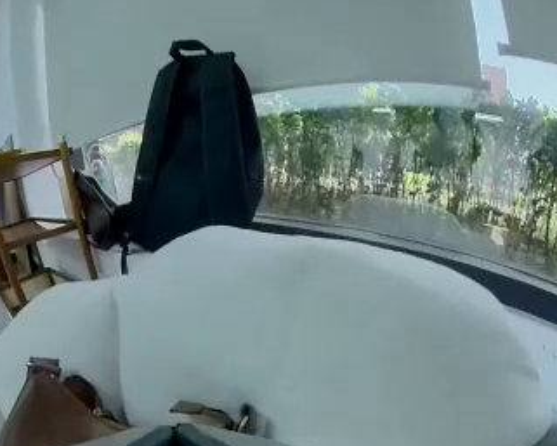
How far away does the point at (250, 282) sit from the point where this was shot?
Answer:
0.259 m
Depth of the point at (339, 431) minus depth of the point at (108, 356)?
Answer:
-0.068 m
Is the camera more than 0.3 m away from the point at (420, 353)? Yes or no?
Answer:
No
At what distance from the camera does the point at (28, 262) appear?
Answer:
1.159 m
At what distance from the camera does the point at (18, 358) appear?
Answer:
0.198 m
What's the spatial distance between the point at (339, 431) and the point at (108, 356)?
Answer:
0.274 m
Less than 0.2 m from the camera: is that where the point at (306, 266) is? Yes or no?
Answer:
No
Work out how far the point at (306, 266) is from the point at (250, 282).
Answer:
0.056 m
